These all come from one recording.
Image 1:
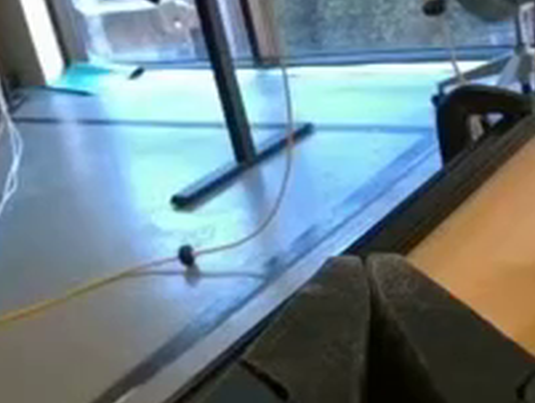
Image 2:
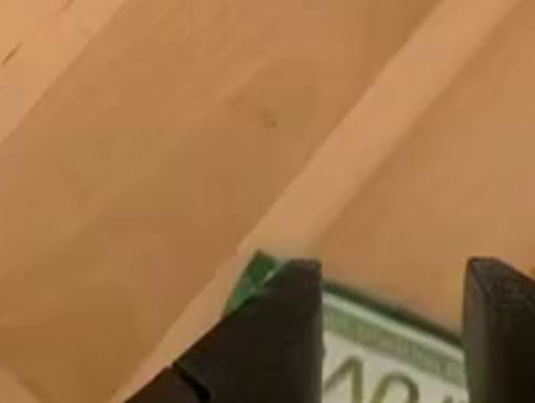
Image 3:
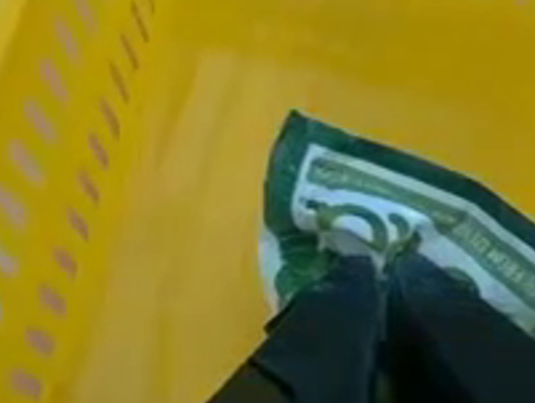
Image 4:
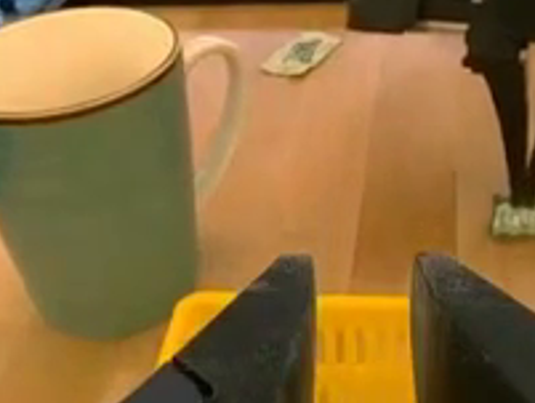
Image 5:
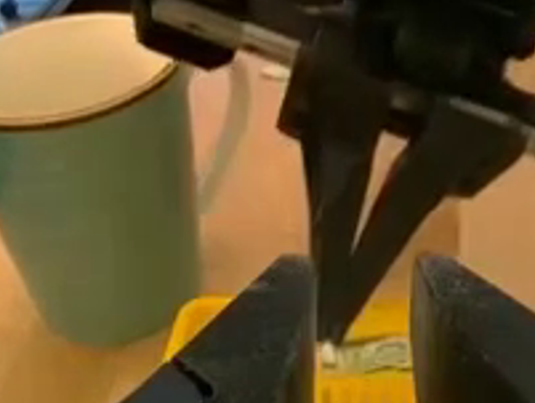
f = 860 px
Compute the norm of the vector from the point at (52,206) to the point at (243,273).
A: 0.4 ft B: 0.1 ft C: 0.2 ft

A: 0.4 ft

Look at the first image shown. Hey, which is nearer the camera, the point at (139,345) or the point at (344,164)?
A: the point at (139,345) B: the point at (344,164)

A: the point at (139,345)

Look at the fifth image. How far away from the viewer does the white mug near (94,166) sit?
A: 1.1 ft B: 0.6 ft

A: 1.1 ft

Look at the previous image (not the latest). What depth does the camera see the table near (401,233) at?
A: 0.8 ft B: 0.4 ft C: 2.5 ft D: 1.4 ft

D: 1.4 ft

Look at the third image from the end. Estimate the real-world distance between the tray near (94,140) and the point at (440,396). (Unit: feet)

0.3 ft.

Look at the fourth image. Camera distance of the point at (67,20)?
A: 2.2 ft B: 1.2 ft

B: 1.2 ft

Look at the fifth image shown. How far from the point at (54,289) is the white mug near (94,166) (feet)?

0.2 ft.

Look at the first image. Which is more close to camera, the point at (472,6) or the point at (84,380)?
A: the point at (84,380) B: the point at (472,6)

A: the point at (84,380)

